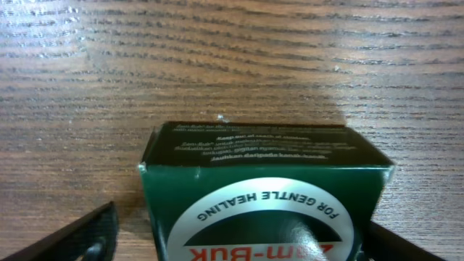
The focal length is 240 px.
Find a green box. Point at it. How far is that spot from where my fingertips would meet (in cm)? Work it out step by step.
Where the fingertips would meet: pixel (229, 216), depth ≈ 9.5 cm
Green box: pixel (263, 191), depth ≈ 6.1 cm
Ahead = object depth − fingertip depth = 6.1 − 9.5 = -3.4 cm
Right of the fingertips ≈ 0.9 cm
Down from the fingertips ≈ -1.9 cm
Straight-line distance = √(ahead² + right² + down²) = √((-3.4)² + 0.9² + (-1.9)²) = 4.0 cm
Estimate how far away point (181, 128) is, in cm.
7.7
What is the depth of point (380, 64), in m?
0.07
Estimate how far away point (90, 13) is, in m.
0.07
